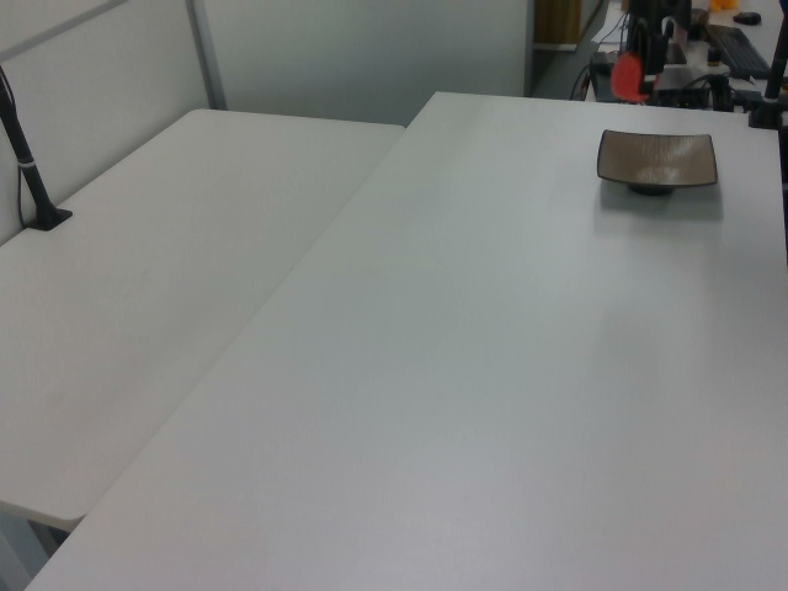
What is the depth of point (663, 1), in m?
1.155
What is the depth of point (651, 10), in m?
1.164
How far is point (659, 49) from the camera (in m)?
1.170
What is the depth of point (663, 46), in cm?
116.5
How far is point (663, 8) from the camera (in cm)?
116.1
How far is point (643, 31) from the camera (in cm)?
120.1
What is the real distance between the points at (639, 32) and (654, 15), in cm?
3.9
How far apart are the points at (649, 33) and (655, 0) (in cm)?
4.9
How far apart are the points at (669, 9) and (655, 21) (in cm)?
2.6
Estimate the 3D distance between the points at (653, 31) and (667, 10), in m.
0.036
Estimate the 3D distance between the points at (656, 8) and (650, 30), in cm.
3.3
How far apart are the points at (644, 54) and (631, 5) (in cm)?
7.9
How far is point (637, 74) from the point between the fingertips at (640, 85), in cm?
3.5
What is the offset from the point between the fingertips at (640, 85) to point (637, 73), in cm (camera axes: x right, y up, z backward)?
0.1, 2.7, -2.2
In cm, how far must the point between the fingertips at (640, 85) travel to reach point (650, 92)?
4.0
